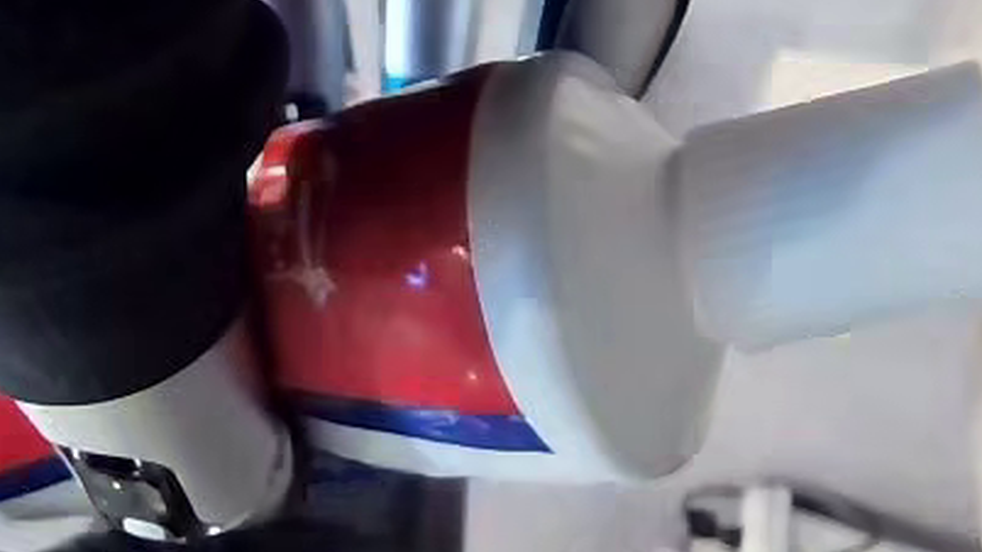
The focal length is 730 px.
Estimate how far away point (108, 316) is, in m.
0.07
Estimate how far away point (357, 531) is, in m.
0.11
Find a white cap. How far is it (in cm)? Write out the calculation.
Pixel: (836, 213)
Edge pixels: (883, 86), (930, 303)
Size in pixels = sqrt((930 - 883)**2 + (303 - 86)**2) = 222 px
True size ~ 2.4 cm
Distance = focal length * true size / size in pixels = 730 * 2.4 / 222 = 7.9 cm
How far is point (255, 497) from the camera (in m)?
0.09
